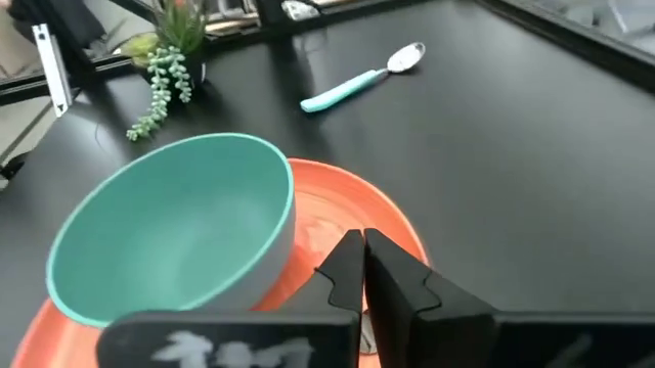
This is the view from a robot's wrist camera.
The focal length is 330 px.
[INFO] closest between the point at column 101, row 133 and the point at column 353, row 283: The point at column 353, row 283
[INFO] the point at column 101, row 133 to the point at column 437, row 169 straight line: 445 mm
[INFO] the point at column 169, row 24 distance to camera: 442 mm
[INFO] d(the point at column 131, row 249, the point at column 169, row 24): 340 mm
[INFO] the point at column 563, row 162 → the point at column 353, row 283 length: 305 mm
